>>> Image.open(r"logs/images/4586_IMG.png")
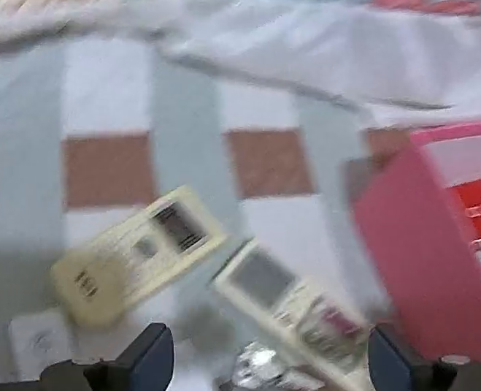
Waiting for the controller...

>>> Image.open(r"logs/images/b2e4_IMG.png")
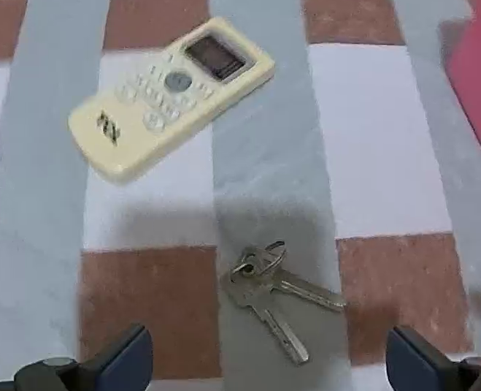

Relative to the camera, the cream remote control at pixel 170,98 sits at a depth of 30.5 centimeters.
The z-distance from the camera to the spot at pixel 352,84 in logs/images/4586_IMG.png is 48.1 centimeters.
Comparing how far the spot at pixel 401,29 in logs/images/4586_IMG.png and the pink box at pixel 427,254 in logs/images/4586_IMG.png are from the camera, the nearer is the pink box at pixel 427,254 in logs/images/4586_IMG.png.
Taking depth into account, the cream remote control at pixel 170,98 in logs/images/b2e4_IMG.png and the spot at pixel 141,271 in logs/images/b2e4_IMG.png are 9.8 centimeters apart.
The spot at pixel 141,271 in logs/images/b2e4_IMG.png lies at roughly 27.4 centimeters from the camera.
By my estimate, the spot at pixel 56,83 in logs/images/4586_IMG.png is 41.3 centimeters from the camera.
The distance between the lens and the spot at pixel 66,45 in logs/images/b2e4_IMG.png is 34.2 centimeters.
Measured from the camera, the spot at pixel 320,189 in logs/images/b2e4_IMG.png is 29.8 centimeters away.
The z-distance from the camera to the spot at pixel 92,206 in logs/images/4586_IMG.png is 39.3 centimeters.
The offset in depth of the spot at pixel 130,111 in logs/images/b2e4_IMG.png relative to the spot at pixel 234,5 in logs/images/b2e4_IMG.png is -5.8 centimeters.
